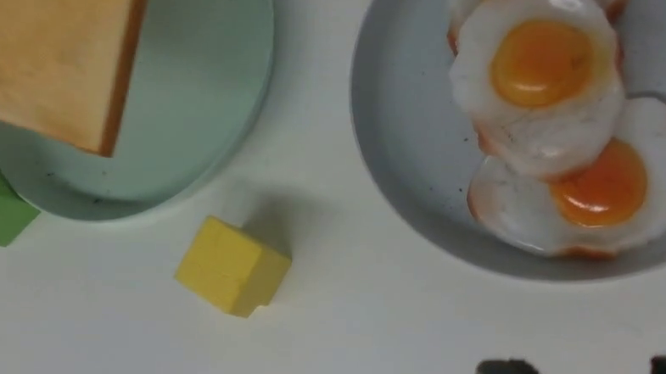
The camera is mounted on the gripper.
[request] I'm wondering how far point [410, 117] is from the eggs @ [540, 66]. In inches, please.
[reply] 2.5 in.
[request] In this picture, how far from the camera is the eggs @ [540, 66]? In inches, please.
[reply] 13.1 in.
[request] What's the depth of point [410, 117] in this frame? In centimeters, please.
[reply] 36.7 cm.
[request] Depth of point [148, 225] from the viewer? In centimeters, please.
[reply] 40.7 cm.
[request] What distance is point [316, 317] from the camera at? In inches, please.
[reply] 14.4 in.
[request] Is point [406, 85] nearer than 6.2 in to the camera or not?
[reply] No.
